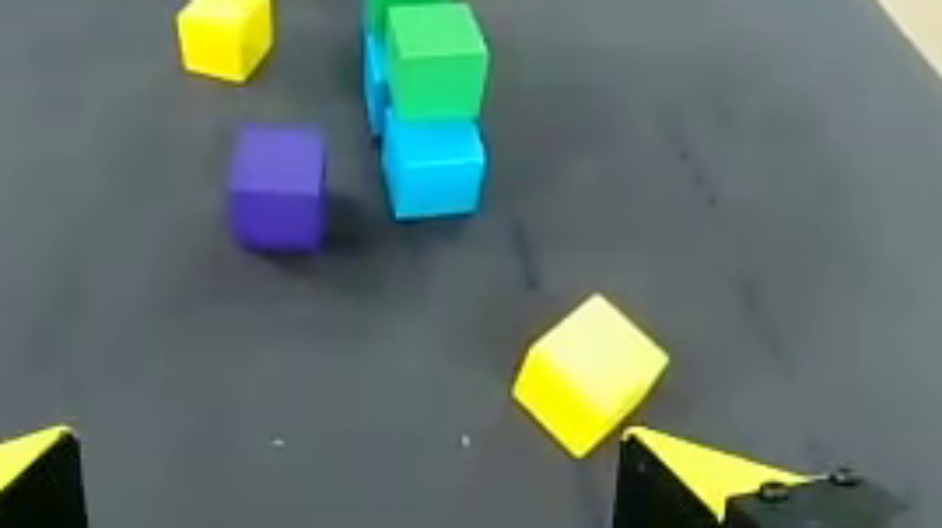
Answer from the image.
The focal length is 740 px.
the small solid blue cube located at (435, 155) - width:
3 cm.
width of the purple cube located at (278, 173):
3 cm.
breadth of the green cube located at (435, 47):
3 cm.
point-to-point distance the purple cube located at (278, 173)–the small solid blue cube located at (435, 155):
5 cm.
